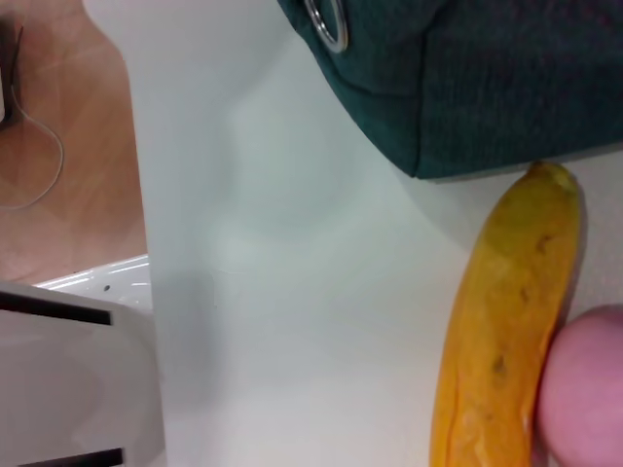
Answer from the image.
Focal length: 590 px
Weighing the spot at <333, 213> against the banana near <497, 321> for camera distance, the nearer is the banana near <497, 321>.
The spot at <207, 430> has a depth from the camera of 26.2 cm.
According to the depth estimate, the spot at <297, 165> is 27.9 cm from the camera.
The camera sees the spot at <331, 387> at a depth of 25.3 cm.
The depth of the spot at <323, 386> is 25.4 cm.
